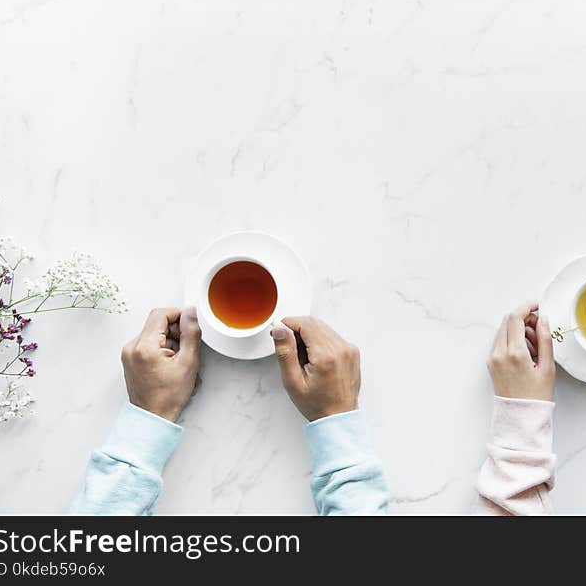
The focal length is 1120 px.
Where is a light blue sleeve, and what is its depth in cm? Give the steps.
Pixel: (128, 465)
Opposite edges: (95, 514), (160, 417)
Size in pixels = sqrt((160 - 95)^2 + (514 - 417)^2) = 117 px
Actual size: about 12.7 cm
Distance from the camera = focal length * actual size / size in pixels = 1120 * 12.7 / 117 = 121.6 cm
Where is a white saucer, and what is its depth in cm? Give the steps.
Pixel: (284, 282)
Opposite edges: (227, 356), (271, 236)
Size in pixels = sqrt((271 - 227)^2 + (356 - 236)^2) = 128 px
Actual size: about 14.0 cm
Distance from the camera = focal length * actual size / size in pixels = 1120 * 14.0 / 128 = 122.5 cm
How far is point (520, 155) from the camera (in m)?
1.27
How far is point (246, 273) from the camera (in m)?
1.22
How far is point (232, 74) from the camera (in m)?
1.26
